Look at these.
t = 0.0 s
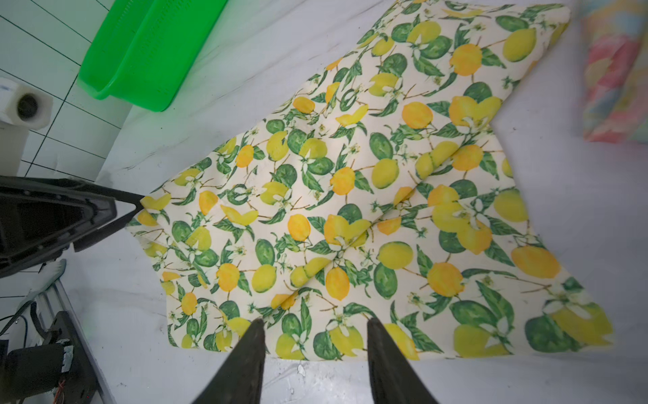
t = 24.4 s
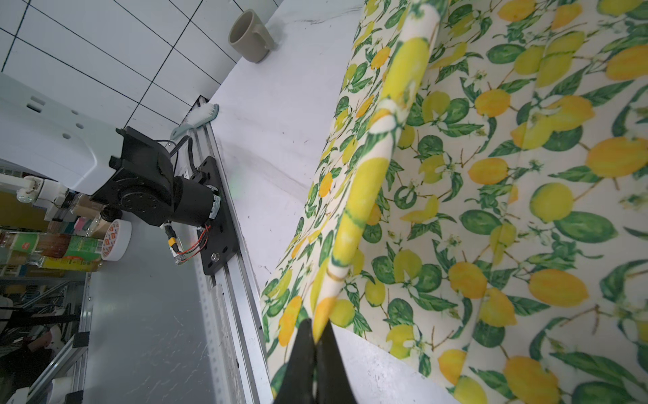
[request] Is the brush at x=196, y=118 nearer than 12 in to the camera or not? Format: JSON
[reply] {"result": false}
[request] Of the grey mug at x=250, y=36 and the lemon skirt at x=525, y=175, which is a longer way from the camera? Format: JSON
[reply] {"result": "grey mug"}
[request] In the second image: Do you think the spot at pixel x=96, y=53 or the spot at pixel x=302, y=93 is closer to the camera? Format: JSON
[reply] {"result": "spot at pixel x=302, y=93"}
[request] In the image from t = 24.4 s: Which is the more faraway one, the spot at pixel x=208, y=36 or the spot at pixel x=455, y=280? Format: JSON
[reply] {"result": "spot at pixel x=208, y=36"}
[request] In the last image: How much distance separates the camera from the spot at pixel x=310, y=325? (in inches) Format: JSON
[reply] {"result_in": 3}
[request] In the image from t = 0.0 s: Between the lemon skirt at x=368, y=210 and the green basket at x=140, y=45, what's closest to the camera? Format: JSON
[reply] {"result": "lemon skirt"}
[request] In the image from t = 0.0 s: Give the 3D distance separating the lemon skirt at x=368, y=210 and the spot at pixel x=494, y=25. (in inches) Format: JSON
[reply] {"result_in": 7}
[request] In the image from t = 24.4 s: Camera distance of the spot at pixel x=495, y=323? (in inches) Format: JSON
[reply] {"result_in": 6}
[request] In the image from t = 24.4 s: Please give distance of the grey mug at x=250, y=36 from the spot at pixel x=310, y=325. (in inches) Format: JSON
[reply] {"result_in": 17}
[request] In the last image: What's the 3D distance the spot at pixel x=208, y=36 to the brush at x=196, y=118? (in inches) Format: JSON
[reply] {"result_in": 6}
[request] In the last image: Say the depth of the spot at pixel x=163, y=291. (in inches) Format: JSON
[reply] {"result_in": 15}
